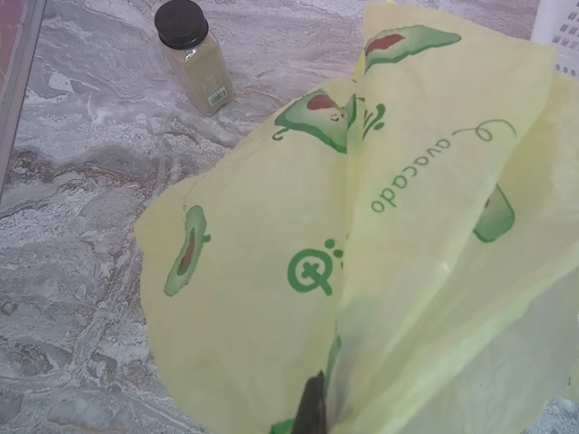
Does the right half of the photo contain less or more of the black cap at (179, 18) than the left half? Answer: less
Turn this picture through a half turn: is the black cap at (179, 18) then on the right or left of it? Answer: right
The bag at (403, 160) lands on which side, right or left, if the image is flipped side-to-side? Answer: left
